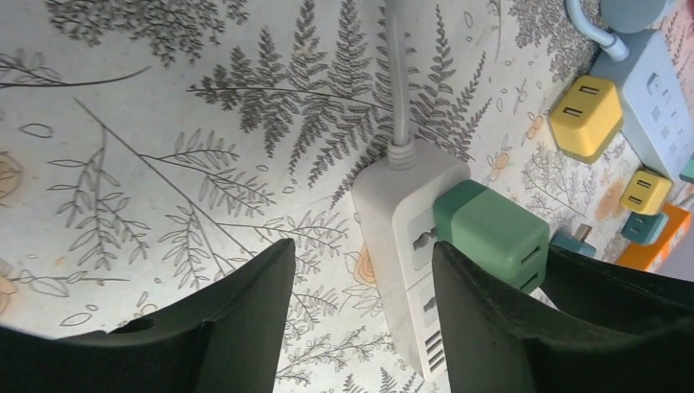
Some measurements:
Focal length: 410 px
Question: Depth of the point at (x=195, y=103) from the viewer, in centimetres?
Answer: 14.2 cm.

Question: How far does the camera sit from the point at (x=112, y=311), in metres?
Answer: 0.158 m.

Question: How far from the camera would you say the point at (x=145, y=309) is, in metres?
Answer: 0.165 m.

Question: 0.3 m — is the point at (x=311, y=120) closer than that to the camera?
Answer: Yes.

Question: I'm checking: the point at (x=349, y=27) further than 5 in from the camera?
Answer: Yes.

